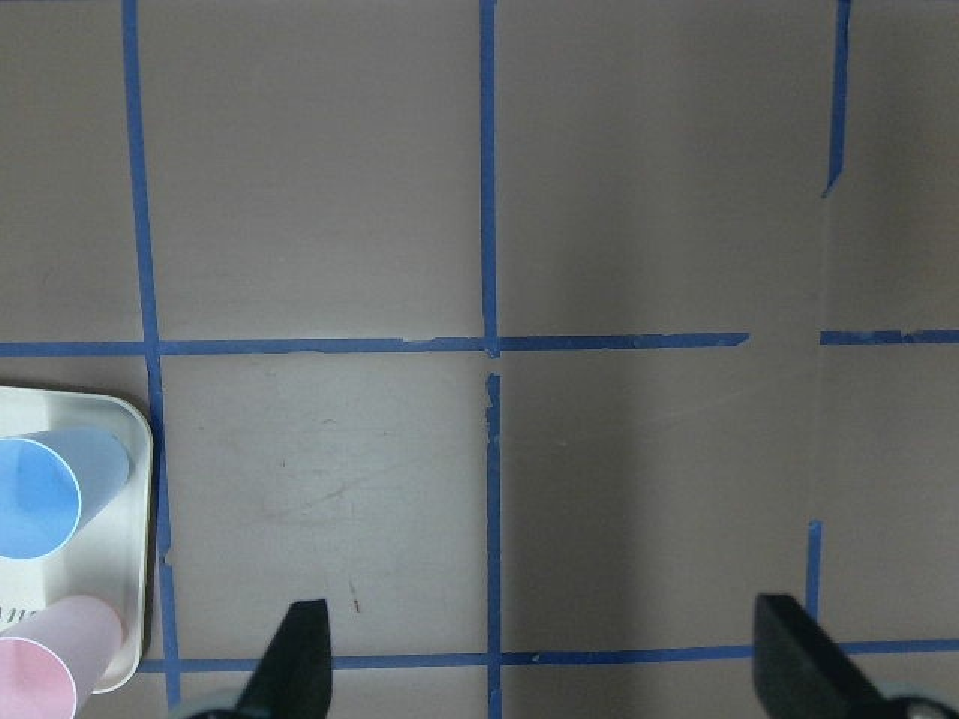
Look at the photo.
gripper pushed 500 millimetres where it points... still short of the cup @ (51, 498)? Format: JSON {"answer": false}
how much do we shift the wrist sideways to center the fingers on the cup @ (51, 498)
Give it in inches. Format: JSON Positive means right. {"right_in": -12.2}
